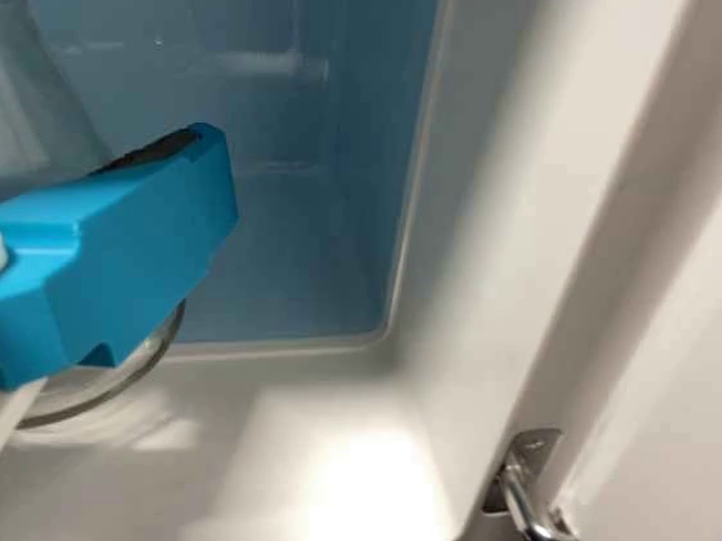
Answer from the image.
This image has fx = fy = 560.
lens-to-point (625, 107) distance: 8.8 cm
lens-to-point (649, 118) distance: 8.6 cm
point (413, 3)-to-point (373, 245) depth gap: 5.6 cm
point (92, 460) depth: 17.4 cm
